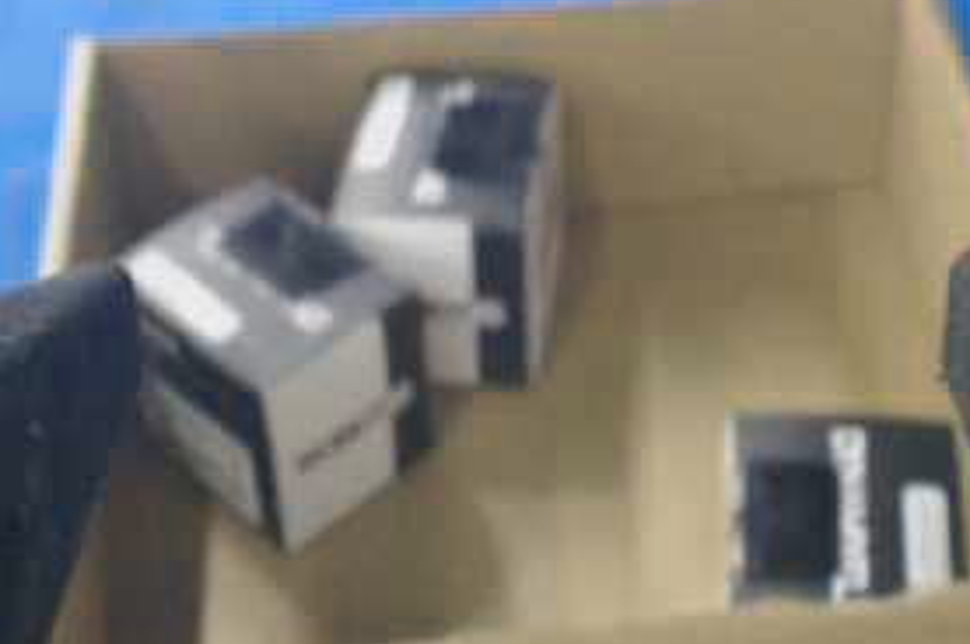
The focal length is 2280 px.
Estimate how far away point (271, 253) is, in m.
0.52
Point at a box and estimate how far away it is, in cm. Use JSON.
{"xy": [285, 397], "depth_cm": 49.8}
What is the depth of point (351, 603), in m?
0.51
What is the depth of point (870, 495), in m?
0.46
